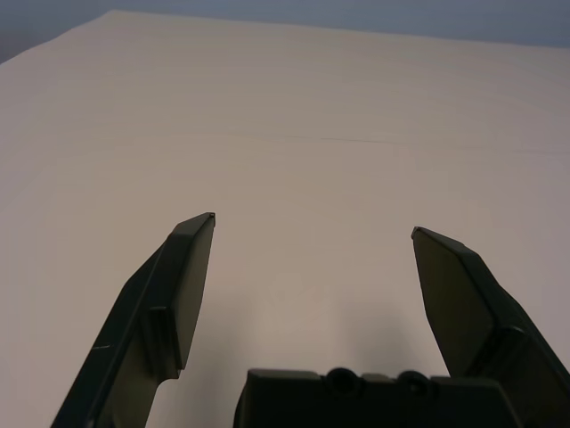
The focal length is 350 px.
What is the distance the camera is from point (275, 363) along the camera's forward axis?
15.9 cm

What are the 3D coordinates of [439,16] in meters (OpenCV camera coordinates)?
(0.240, -0.310, 0.542)

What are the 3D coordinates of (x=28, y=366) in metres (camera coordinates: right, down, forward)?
(-0.111, 0.065, 0.150)

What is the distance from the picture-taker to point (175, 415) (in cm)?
14.2

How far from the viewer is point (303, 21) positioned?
550 mm

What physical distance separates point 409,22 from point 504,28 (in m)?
0.152

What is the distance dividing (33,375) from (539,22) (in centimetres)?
74.0

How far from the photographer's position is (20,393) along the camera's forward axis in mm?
143

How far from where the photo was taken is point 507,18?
54.2 cm

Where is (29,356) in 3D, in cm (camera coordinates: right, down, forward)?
(-11.2, 6.2, 15.4)

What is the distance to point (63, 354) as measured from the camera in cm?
15.5

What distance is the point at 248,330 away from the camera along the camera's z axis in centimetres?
17.0

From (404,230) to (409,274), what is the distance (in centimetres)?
3.6

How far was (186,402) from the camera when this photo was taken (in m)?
0.145

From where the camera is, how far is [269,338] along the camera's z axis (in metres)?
0.168

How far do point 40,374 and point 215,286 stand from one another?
0.083 m
